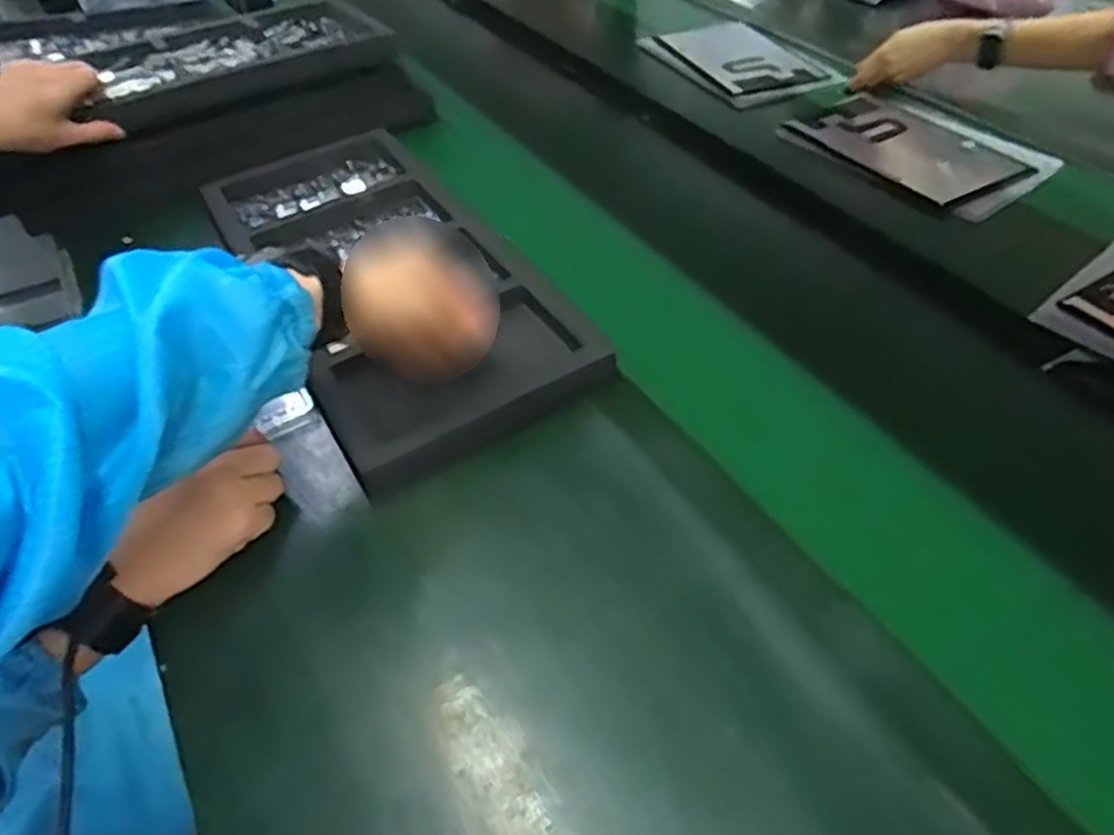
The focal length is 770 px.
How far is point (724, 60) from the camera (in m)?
1.128
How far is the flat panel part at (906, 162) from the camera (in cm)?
92.5
